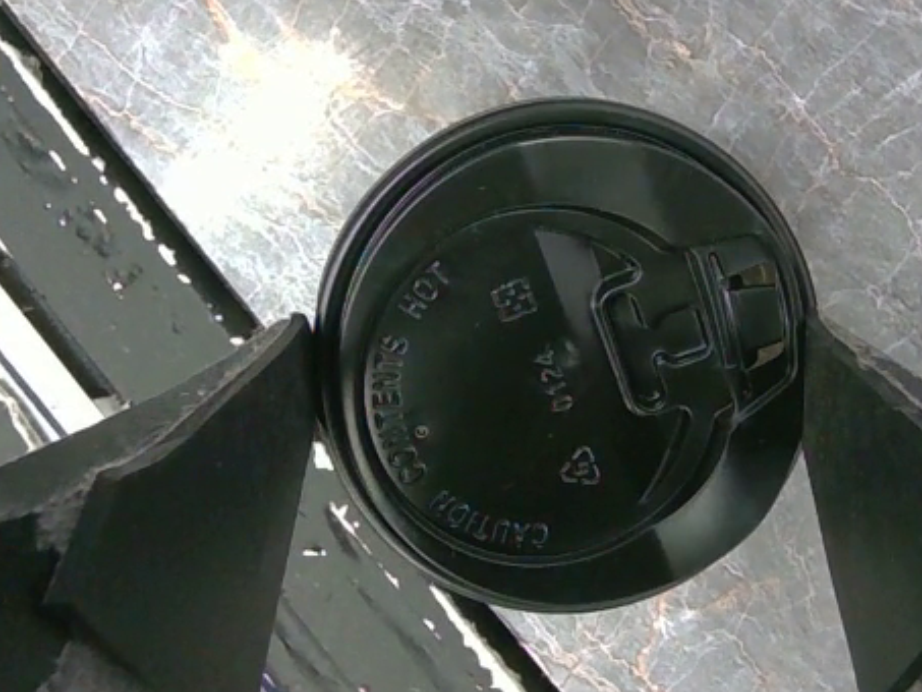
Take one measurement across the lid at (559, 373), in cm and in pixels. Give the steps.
Physical span: about 8.5 cm
Opposite edges: (538, 607), (584, 100)
Span in pixels = sqrt((584 - 538)^2 + (607 - 100)^2) = 509 px
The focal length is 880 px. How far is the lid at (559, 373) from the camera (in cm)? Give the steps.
Depth = focal length * physical span / span in pixels = 880 * 8.5 / 509 = 14.7 cm
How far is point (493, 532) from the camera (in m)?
0.145
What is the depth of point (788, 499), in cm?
25.1
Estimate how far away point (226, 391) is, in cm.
10.7
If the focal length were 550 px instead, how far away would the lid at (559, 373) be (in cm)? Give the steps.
Depth = focal length * physical span / span in pixels = 550 * 8.5 / 509 = 9.2 cm
